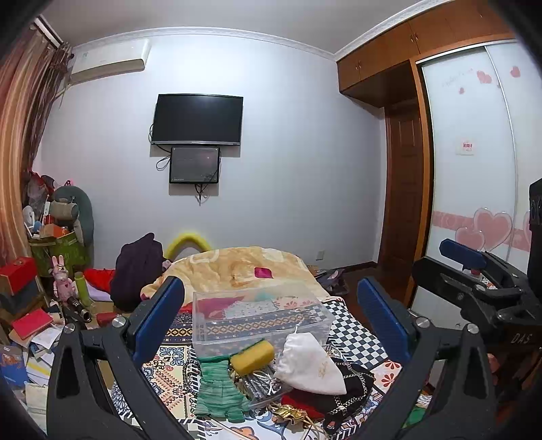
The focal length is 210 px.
Between the white drawstring pouch at (x=309, y=364) and the spot at pixel (x=216, y=156), which is nearer the lens?
The white drawstring pouch at (x=309, y=364) is closer.
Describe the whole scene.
A cluttered bedroom is seen past the black parts of a gripper, with a bed covered in patterned fabrics and holding a clear plastic bin and a group of small items, including a yellow block-like object, a white cloth pouch and something green and knitted. Two dark screens hang on the pale wall behind it, with an air conditioner higher up on the left. Wooden cabinets and white doors decorated with pink hearts stand on the right, while bags, papers and a pink stuffed toy are piled on the left.
distance from camera to the patterned bedspread at (x=358, y=335)?
Around 0.38 m.
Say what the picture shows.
It shows a gripper's view of a messy bedroom, with a clear plastic bin and assorted small objects on a patterned bed.
